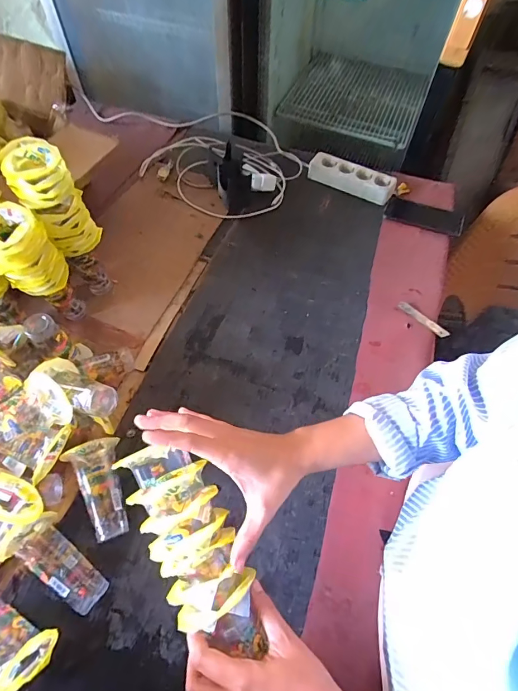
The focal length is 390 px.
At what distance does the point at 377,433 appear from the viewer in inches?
14.44

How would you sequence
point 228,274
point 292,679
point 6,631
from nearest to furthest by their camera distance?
point 292,679
point 6,631
point 228,274

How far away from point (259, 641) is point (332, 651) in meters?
0.174

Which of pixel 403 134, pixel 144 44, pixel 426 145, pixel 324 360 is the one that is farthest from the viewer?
pixel 426 145

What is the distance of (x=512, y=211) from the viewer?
3.205 feet

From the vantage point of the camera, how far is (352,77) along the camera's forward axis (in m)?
1.413

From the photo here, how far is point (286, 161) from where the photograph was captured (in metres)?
0.945

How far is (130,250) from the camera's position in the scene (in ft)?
2.567

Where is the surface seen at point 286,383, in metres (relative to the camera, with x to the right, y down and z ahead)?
(0.044, 0.061, 0.636)

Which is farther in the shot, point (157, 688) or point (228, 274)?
point (228, 274)

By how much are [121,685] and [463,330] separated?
3.482 feet

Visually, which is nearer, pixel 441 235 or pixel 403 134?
pixel 441 235

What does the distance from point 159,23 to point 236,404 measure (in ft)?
3.210

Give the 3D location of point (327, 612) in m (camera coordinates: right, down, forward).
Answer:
(0.083, 0.322, 0.471)

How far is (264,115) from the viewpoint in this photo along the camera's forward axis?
1.047 m

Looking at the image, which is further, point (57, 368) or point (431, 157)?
point (431, 157)

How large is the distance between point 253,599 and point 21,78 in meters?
0.983

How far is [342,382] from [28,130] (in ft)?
2.676

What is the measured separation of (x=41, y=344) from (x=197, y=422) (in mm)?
332

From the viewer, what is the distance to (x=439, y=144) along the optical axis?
128.3cm

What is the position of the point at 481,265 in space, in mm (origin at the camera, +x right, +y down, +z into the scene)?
(585, -209, 1023)

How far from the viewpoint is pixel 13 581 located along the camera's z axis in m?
0.482

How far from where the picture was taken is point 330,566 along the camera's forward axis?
1.635 feet
